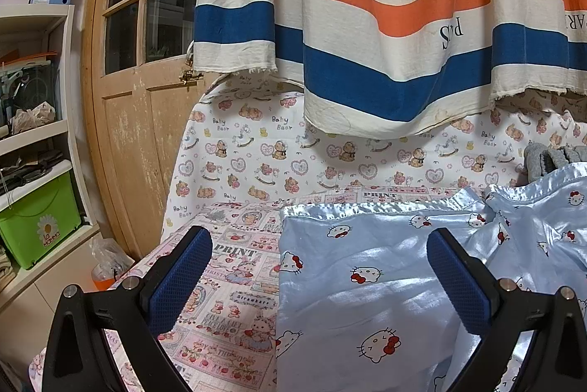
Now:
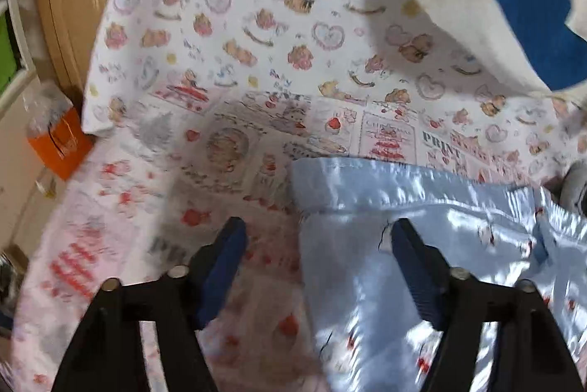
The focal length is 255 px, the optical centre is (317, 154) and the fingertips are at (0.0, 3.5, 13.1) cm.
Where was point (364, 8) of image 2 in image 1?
[309, 143]
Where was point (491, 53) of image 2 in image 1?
[358, 128]
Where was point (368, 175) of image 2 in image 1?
[320, 209]
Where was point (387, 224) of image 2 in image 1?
[332, 227]
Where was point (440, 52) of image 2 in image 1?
[360, 147]
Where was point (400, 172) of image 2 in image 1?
[339, 206]
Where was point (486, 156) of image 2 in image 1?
[425, 190]
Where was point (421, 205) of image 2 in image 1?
[353, 216]
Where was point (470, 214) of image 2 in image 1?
[399, 215]
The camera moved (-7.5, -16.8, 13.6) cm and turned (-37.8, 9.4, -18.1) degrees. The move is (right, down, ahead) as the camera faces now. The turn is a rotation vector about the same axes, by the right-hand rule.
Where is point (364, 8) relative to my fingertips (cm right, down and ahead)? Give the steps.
Same point in image 1: (309, 143)
Lens distortion: too large to triangulate
Depth: about 21.5 cm
Right of the camera: about 4.5 cm
Down from the camera: about -14.1 cm
From the fingertips = (right, down, depth) - fingertips = (4.5, -14.1, 21.5) - (0.0, 3.5, 13.1) = (4.5, -17.6, 8.4) cm
If I closed now, would that point be between the fingertips? no
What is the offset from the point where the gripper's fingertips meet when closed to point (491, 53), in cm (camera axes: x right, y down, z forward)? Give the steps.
Same point in image 1: (358, 128)
Lens distortion: too large to triangulate
Depth: about 13.9 cm
Right of the camera: about 12.2 cm
Down from the camera: about -7.1 cm
From the fingertips = (right, down, depth) - fingertips = (12.2, -7.1, 13.9) - (0.0, 3.5, 13.1) = (12.2, -10.6, 0.8) cm
If I closed now, would that point be between the fingertips? no
